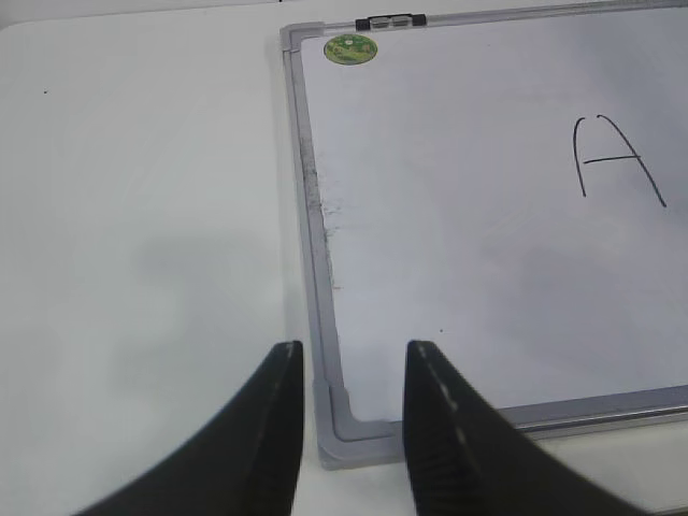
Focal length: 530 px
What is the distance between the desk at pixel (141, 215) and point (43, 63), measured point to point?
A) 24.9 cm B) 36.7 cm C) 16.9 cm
A
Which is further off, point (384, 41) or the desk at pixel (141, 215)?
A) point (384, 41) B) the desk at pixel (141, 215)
A
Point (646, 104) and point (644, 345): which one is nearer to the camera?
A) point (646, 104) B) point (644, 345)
B
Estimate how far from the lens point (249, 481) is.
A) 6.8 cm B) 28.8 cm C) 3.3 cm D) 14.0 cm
A
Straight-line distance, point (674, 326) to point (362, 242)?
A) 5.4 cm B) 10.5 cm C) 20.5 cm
C
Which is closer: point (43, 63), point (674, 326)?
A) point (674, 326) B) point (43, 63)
A
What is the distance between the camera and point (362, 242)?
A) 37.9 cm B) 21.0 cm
A
